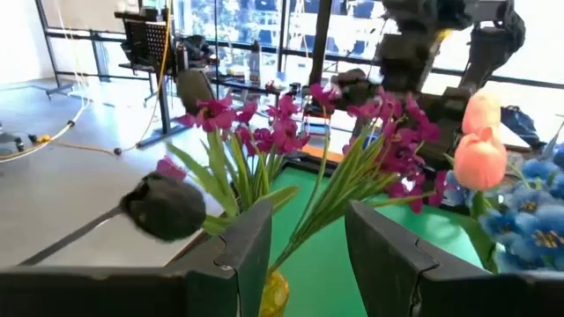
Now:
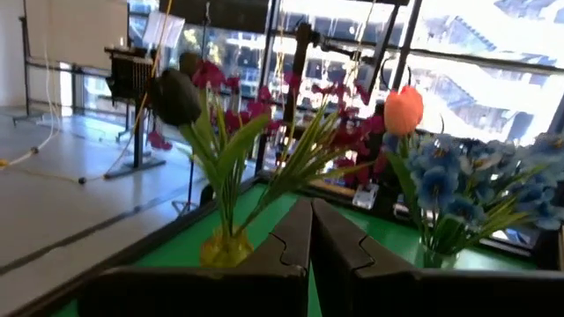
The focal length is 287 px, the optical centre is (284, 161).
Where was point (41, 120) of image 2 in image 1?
[72, 91]
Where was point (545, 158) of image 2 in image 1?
out of view
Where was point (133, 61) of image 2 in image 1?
[145, 24]
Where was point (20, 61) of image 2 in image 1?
[41, 33]
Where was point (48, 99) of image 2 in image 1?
[73, 70]
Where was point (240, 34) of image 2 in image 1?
out of view
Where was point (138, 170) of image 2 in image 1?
[168, 136]
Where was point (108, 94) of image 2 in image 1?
[127, 63]
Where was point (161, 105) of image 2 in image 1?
moved
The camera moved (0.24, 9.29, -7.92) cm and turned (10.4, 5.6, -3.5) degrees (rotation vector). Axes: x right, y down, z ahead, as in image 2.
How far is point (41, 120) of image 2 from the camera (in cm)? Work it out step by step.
Same point in image 1: (72, 91)
Lens distortion: small
With the camera's turn undone = (72, 91) rotated by (-10.4, -5.6, 3.5) degrees = (37, 127)
Disparity in y = 127 - 120 = 7 px, too small to triangulate
Estimated depth ~ 403.2 cm
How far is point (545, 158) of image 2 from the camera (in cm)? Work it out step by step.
Same point in image 1: out of view, so can't triangulate
Estimated depth ~ 20.7 cm
